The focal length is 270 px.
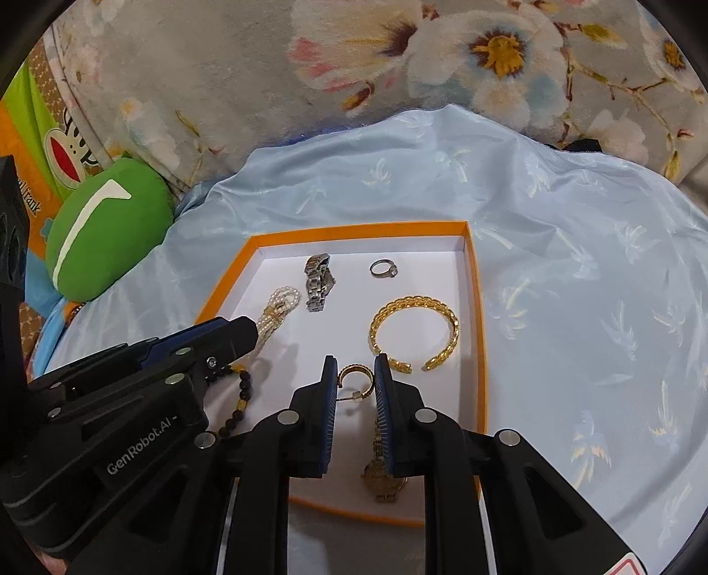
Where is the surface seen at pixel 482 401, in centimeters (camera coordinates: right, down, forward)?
(6.1, 5.0, 11.5)

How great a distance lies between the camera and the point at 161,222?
1.371 ft

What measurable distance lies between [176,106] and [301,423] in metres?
0.50

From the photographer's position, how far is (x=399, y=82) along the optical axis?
0.863 ft

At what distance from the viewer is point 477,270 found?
0.539 feet

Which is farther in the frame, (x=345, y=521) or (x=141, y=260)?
(x=141, y=260)

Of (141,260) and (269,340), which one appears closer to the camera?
(269,340)

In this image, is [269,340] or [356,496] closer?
[356,496]

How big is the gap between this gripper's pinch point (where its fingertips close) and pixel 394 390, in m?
0.04

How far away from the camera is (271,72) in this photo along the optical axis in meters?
0.26

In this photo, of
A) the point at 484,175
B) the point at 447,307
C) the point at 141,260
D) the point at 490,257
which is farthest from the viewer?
the point at 141,260

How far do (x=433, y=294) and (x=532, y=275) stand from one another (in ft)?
0.27

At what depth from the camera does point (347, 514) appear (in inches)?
3.62

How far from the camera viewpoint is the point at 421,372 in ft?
0.53

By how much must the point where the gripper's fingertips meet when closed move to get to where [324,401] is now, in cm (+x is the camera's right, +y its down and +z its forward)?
(-1.2, -0.1, -4.1)

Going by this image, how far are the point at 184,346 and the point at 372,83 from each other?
1.154ft

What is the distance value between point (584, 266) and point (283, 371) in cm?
25.7

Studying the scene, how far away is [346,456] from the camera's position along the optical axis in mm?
136

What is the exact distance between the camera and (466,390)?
14.4 cm

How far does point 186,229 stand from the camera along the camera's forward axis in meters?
0.37

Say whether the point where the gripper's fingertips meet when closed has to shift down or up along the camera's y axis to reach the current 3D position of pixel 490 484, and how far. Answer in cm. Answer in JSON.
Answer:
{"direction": "down", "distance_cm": 1.7}

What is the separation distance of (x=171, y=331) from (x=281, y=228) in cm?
17.1

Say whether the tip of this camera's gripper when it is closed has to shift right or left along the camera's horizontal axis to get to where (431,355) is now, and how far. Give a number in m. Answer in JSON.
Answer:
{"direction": "right", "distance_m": 0.047}

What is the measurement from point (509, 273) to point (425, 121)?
217 millimetres

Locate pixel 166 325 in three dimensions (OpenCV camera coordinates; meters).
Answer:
(-0.205, 0.031, 0.246)

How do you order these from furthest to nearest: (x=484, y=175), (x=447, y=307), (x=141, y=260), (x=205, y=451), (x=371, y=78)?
(x=141, y=260), (x=371, y=78), (x=484, y=175), (x=447, y=307), (x=205, y=451)

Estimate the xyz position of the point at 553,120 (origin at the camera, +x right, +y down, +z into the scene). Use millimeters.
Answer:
(271, -243, 242)
